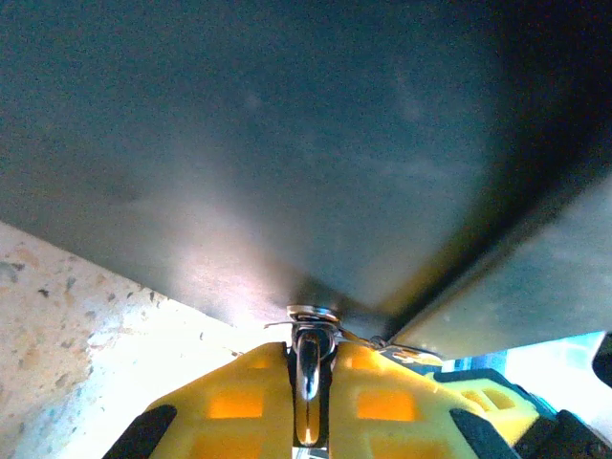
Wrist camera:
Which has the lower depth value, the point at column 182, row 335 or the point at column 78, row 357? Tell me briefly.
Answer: Closer: the point at column 78, row 357
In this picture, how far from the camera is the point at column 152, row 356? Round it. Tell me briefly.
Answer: Maybe 4 inches.
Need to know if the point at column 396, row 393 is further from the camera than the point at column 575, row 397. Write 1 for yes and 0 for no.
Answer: 0
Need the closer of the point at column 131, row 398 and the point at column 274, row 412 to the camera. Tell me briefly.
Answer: That would be the point at column 274, row 412.
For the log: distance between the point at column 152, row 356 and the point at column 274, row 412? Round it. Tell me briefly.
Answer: Somewhere around 2 inches.
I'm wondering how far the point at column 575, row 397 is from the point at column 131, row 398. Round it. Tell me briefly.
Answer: It comes to 28 inches.
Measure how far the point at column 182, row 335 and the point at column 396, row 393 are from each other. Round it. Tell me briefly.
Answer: 3 inches
